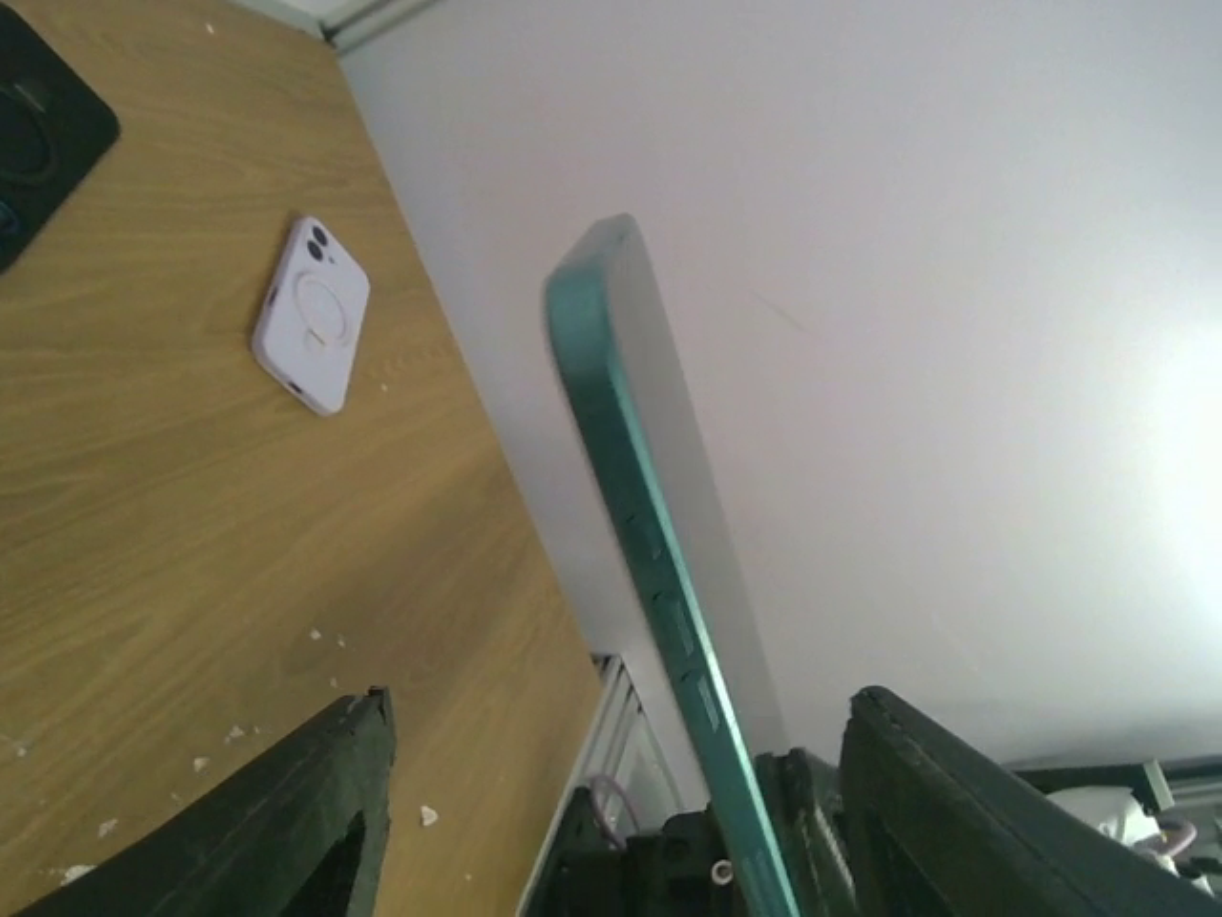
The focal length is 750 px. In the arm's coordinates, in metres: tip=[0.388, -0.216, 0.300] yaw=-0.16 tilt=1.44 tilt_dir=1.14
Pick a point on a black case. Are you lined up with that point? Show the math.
Black case: pixel (58, 128)
Where the gripper would land if lowered straight down: left of the image
Gap right in the image ≈ -0.087 m (measured parallel to the ground, though from here the point appears right of the landing spot)
Gap up in the image ≈ 0.344 m
Image right, in the arm's axes = (cos(yaw), sin(yaw)) = (cos(-0.16), sin(-0.16)) = (0.987, -0.159)
Image up, in the arm's axes = (-sin(yaw), cos(yaw)) = (0.159, 0.987)
Move = gap right * image right + gap up * image up = -0.087 * (0.987, -0.159) + 0.344 * (0.159, 0.987) = (-0.031, 0.353) m
Target = tip + move = (0.388, -0.216) + (-0.031, 0.353) = (0.357, 0.137) m
Length of the move = sqrt((-0.031)^2 + 0.353^2) = 0.354 m
Lined up (within 0.02 m)? 0.354 >= 0.02, so no
